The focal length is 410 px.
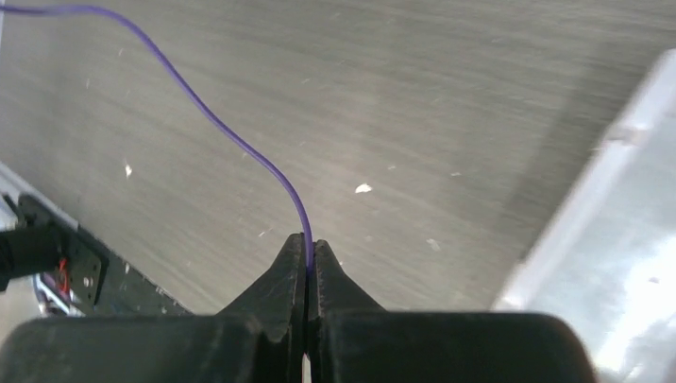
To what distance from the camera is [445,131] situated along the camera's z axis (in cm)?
27.8

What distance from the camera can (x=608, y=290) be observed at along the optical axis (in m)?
0.240

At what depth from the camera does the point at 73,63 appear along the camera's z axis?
0.470m

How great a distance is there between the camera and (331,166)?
319 millimetres

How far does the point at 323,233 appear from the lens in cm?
32.6

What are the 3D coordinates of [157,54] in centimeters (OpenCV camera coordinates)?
(-18.2, -13.8, 40.2)

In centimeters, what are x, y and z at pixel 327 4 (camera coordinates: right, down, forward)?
(-0.9, -14.2, 31.2)

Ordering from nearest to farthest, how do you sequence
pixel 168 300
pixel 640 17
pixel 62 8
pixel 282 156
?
pixel 640 17, pixel 282 156, pixel 168 300, pixel 62 8

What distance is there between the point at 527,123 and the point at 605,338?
5.25 inches

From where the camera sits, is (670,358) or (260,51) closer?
(670,358)

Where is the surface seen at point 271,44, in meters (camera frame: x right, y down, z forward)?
(-0.056, -0.121, 0.338)

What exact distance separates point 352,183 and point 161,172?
0.710ft

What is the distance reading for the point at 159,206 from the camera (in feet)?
1.364

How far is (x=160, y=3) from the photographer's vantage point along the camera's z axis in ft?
1.297

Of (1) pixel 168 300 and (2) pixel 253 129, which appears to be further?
(1) pixel 168 300

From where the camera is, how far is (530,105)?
0.832 ft

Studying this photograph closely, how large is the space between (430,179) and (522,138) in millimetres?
62

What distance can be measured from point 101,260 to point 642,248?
1.645ft

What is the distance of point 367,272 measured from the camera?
0.311 meters

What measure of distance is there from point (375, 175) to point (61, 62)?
0.432 meters

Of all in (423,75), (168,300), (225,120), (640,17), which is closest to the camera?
(640,17)

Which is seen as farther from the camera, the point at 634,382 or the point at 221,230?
the point at 221,230

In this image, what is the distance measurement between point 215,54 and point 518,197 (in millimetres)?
279
